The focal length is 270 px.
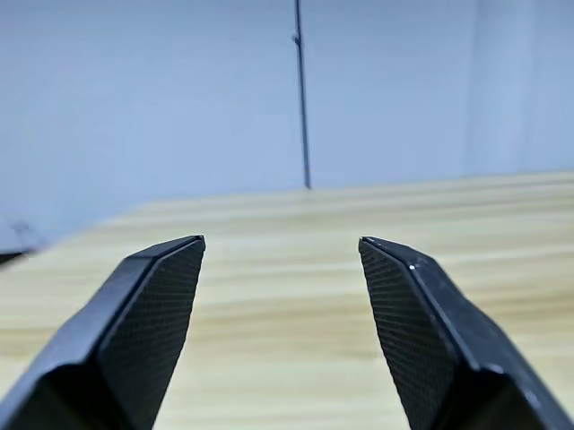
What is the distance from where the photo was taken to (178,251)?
8.0cm

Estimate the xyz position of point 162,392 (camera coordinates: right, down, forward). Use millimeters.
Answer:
(-33, 42, 71)

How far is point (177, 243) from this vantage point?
87 millimetres

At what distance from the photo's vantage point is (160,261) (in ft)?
0.229

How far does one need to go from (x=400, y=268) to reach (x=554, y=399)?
1.38 inches

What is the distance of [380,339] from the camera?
0.085 meters

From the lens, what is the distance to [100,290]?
2.40 inches

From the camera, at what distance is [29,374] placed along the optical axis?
1.70 inches

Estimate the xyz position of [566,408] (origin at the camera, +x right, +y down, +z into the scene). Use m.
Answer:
(0.141, 0.090, 0.133)

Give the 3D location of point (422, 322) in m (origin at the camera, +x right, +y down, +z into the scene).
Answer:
(0.029, 0.020, 0.059)

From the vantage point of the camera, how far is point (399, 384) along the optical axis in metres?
0.072

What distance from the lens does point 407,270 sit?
0.219 ft

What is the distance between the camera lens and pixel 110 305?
2.22 inches
